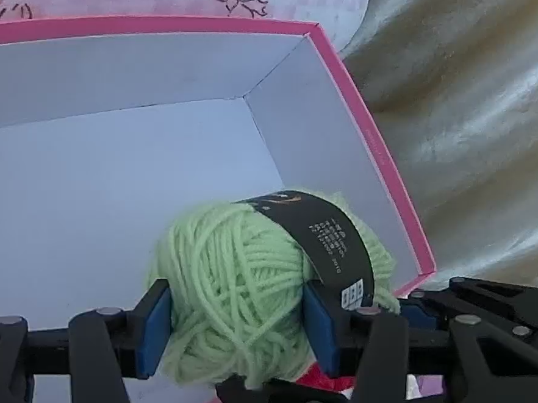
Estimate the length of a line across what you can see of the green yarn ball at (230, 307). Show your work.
Physical size: about 5.8 cm
Opposite edges: (229, 375), (234, 203)
Apparent size = sqrt((234 - 229)^2 + (375 - 203)^2) = 172 px
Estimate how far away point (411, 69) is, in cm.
68.2
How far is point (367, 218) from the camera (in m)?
0.33
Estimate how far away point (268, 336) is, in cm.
13.6
